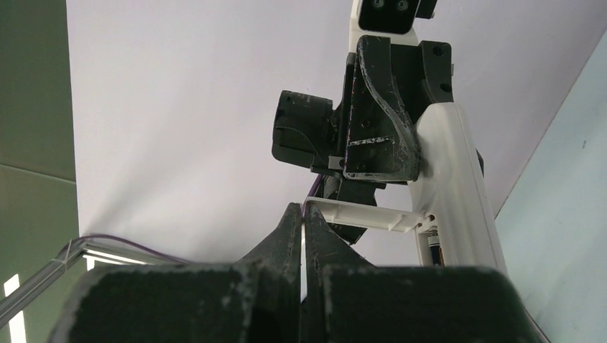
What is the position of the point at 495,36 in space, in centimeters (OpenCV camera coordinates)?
(36.3, -25.5, 57.8)

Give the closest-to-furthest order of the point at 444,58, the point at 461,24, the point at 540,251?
the point at 444,58 < the point at 540,251 < the point at 461,24

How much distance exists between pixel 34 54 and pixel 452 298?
107.1 centimetres

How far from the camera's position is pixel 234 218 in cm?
75.4

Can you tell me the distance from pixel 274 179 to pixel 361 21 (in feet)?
1.649

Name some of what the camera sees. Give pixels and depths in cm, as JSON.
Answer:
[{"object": "remote control", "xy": [455, 194], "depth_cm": 13.2}, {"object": "thin white cover strip", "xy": [365, 214], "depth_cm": 14.6}]

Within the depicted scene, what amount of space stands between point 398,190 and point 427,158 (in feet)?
1.872

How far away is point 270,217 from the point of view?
745 millimetres

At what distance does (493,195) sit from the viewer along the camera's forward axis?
67.3cm

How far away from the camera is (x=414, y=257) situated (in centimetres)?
76.9

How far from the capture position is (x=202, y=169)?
71.0 centimetres

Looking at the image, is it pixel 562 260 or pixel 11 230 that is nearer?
pixel 562 260

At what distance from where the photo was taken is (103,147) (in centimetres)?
70.6

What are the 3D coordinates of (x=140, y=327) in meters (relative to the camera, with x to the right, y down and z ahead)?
(-0.016, 0.016, 0.030)

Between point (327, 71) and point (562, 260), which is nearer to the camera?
point (562, 260)

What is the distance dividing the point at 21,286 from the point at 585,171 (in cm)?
107.4

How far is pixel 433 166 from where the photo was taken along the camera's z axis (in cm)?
14.8

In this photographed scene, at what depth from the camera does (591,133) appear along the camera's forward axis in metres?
0.477
